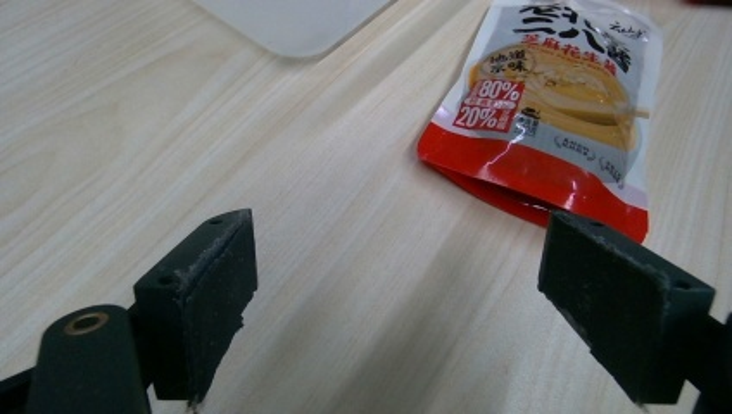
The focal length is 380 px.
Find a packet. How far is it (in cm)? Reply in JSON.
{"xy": [534, 138], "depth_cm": 14.7}
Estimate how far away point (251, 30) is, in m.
0.186
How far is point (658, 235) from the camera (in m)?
0.153
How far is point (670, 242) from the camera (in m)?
0.152
